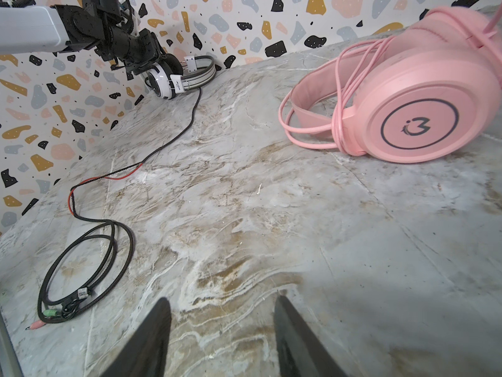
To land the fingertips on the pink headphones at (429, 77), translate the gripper 16 cm to the right, 8 cm up and 12 cm forward.
